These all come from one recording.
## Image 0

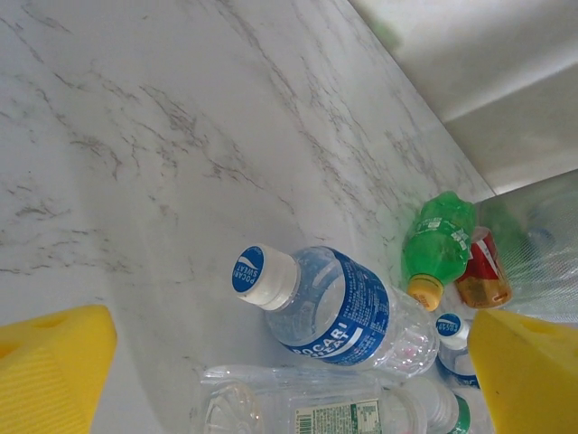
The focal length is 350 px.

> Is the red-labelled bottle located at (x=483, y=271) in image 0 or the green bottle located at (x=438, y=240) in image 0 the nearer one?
The green bottle is the nearer one.
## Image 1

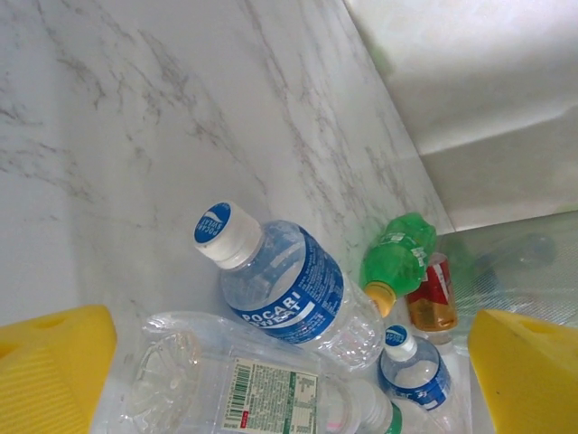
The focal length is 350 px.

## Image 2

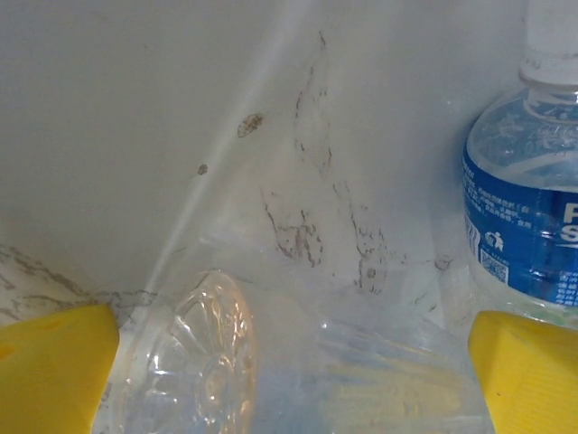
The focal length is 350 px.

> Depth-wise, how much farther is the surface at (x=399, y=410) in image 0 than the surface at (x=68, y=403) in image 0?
14.9 cm.
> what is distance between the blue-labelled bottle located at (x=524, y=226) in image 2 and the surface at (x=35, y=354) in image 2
Close to 12.3 cm.
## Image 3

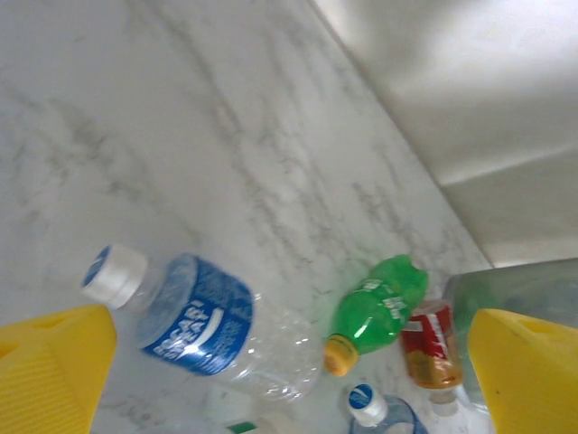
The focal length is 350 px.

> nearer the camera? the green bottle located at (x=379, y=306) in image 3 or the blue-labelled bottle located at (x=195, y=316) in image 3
The blue-labelled bottle is closer to the camera.
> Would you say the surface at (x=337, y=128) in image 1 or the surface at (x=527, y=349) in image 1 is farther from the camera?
The surface at (x=337, y=128) in image 1, by depth.
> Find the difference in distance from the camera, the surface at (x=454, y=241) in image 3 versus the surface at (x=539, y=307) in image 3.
The surface at (x=454, y=241) in image 3 is 18.2 cm farther back.
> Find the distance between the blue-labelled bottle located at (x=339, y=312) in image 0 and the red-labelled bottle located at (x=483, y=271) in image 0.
About 33.1 cm apart.
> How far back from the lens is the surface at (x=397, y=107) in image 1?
Its depth is about 60.2 cm.
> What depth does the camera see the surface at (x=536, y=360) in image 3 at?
Roughly 7.2 cm from the viewpoint.
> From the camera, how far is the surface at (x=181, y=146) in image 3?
Maybe 27.3 cm.
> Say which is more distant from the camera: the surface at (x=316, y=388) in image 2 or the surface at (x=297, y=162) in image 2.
The surface at (x=316, y=388) in image 2 is the farther one.
